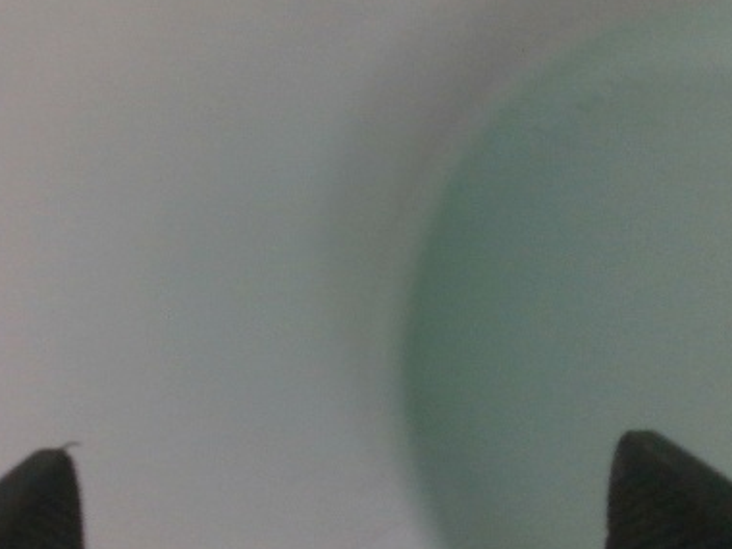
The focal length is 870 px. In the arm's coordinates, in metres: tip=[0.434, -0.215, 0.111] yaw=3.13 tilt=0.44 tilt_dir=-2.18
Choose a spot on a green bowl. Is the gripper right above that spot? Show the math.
Green bowl: at (680, 245)
Where the gripper would land: (237, 419)
Error right in the picture: about 0.118 m
Error up in the picture: about 0.038 m
Picture right, in the arm's axes = (cos(yaw), sin(yaw)) = (cos(3.13), sin(3.13)) = (-1.000, 0.012)
Picture up, in the arm's axes = (-sin(yaw), cos(yaw)) = (-0.012, -1.000)
Move = error right * picture right + error up * picture up = 0.118 * (-1.000, 0.012) + 0.038 * (-0.012, -1.000) = (-0.118, -0.037) m
Goal = tip + move = (0.434, -0.215) + (-0.118, -0.037) = (0.316, -0.252) m
Distance to move = sqrt((-0.118)^2 + (-0.037)^2) = 0.124 m
Lined up (within 0.02 m)? 0.124 >= 0.02, so no
